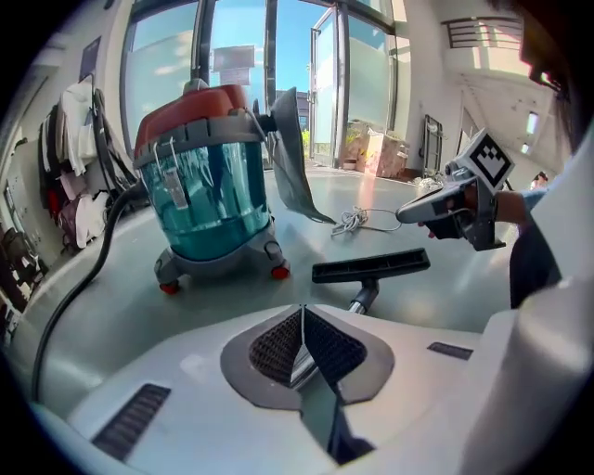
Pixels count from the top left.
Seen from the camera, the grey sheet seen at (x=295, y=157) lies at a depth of 292 mm.
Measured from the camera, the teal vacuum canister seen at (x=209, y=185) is 211 mm away.
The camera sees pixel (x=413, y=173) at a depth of 1894 mm.
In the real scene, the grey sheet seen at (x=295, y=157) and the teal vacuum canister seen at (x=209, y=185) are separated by 191 mm, point to point.
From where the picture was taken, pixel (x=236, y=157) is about 223 mm away.
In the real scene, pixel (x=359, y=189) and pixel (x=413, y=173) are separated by 1845 mm, point to point.
